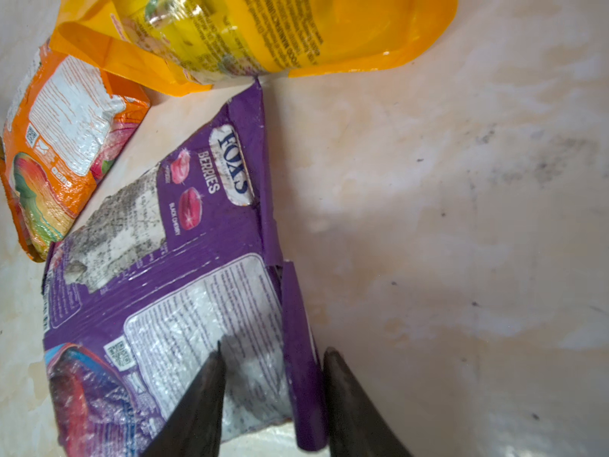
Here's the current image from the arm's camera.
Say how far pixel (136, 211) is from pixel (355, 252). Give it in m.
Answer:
About 0.099m.
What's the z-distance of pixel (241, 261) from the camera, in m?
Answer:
About 0.093m.
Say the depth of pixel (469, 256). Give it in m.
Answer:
About 0.095m.
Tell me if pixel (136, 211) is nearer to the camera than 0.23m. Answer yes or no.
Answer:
Yes.
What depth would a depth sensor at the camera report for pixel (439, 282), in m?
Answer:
About 0.097m.
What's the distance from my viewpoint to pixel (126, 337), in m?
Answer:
About 0.097m.
